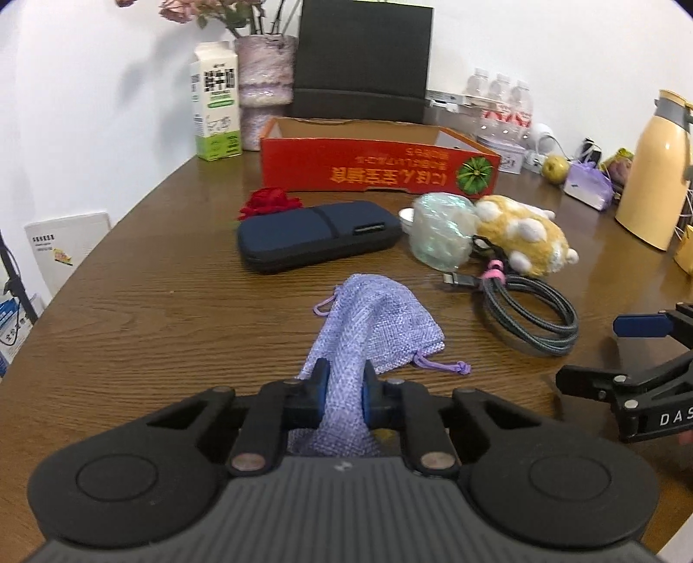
Guess how far the point at (359, 405) is from the lens.
11.4 cm.
Which one is closer to the lens, the brown table at (151, 328) or the vase at (267, 88), in this image?
The brown table.
Let me know the depth of the milk carton at (216, 115).
48.9 cm.
distance from camera to the black paper bag at (362, 60)?
49.5 cm.
From the camera, how far is the red flower at (269, 202)?
28.5 cm.
which one closer to camera, the dark blue case at (318, 235) or the red cardboard box at (377, 163)?
The dark blue case.
i need the depth for the point at (479, 101)
51.3 cm.
Need depth of the purple pouch at (374, 322) from the camera.
17.4 cm.
